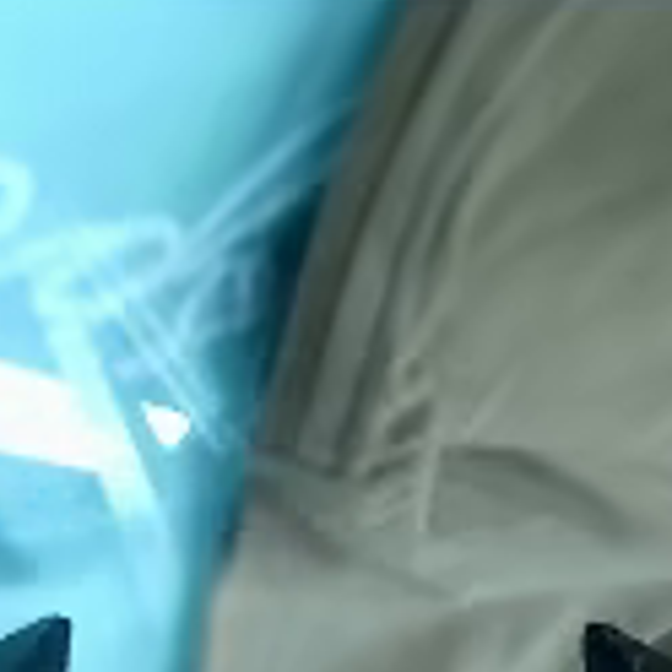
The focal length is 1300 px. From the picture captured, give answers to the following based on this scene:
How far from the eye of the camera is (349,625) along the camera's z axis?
0.248 metres

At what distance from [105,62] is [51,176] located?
0.014 metres

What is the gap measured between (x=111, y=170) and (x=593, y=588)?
19.1 centimetres

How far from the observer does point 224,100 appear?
15.0 cm

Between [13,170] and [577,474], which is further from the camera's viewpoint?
[577,474]

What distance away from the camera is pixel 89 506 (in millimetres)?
182

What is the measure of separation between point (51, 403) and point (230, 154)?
1.54 inches

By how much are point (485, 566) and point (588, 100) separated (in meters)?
0.109

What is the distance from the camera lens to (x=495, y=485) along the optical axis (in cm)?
24.1

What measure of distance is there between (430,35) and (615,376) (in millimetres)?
95

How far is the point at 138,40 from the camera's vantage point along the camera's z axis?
0.138 metres

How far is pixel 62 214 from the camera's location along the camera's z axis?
0.482 ft

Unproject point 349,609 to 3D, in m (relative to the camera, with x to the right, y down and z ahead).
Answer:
(0.003, 0.052, 0.243)

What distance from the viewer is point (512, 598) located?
0.279m

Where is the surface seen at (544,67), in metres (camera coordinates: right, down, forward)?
(0.027, -0.035, 0.173)

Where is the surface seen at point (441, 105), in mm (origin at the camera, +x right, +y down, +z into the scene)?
(13, -29, 167)

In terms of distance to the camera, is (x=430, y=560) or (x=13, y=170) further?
(x=430, y=560)

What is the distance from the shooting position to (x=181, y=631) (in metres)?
0.216

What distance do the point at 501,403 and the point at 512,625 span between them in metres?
0.090

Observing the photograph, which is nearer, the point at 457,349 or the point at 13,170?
the point at 13,170

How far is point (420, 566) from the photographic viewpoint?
0.805ft
